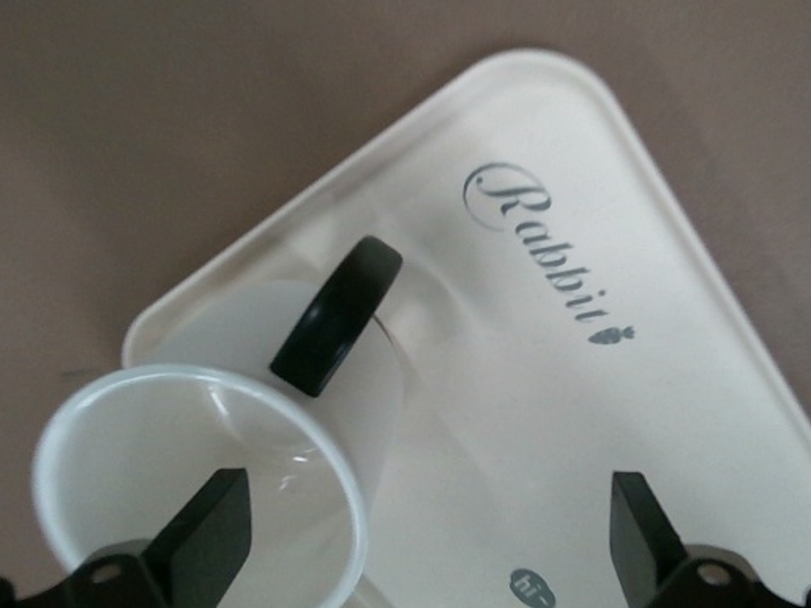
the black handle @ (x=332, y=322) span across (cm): 1.5
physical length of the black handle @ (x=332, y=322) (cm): 5.0
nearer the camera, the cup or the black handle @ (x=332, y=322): black handle
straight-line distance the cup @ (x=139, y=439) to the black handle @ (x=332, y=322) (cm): 9.0
